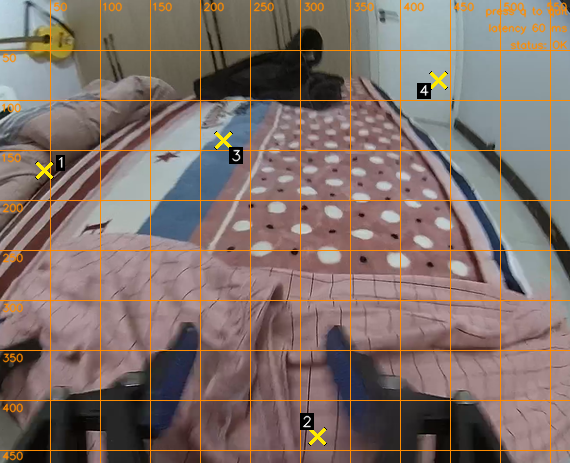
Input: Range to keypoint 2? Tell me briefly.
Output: Keypoint 2 sits 10.2 cm from the camera.
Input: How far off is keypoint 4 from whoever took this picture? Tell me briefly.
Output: The camera sees keypoint 4 at a depth of 180.2 cm.
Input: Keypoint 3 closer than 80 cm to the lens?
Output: Yes.
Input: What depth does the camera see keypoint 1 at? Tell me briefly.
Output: The distance from the camera to keypoint 1 is 54.2 cm.
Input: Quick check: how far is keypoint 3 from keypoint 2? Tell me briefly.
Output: Measured in 3D, the distance from keypoint 3 to keypoint 2 is 45.9 cm.
